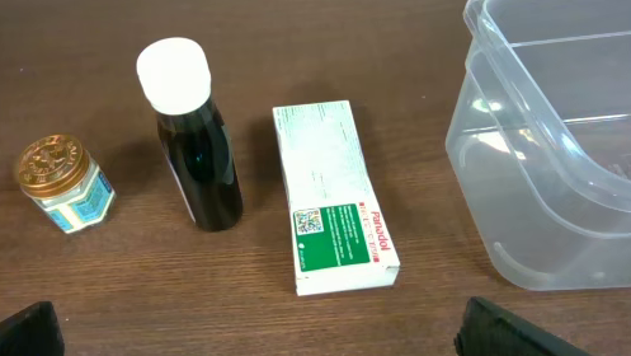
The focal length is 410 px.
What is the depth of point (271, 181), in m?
0.270
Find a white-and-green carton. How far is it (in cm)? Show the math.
Position in the image: (345, 256)
Edges: (289, 202), (372, 191)
Apparent span = sqrt((372 - 289)^2 + (202 - 191)^2) = 84 px
Actual span ≈ 4.5 cm
Depth = focal length * actual span / apparent span = 410 * 4.5 / 84 = 22.0 cm
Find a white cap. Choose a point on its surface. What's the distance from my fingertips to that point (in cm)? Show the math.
Where the fingertips would meet: pixel (260, 322), depth ≈ 9.5 cm
White cap: pixel (170, 65), depth ≈ 17.5 cm
Forward = object depth - fingertip depth = 17.5 - 9.5 = 8.0 cm
Right of the fingertips ≈ -3.9 cm
Down from the fingertips ≈ -8.1 cm
Straight-line distance = sqrt(forward^2 + right^2 + down^2) = sqrt(8.0^2 + (-3.9)^2 + (-8.1)^2) = 12.0 cm
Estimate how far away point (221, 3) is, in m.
0.413
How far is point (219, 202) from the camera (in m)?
0.228
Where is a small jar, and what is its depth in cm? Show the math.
Position in the image: (61, 177)
Edges: (33, 144), (96, 223)
Apparent span = sqrt((96 - 33)^2 + (223 - 144)^2) = 101 px
Actual span ≈ 5.9 cm
Depth = focal length * actual span / apparent span = 410 * 5.9 / 101 = 24.0 cm
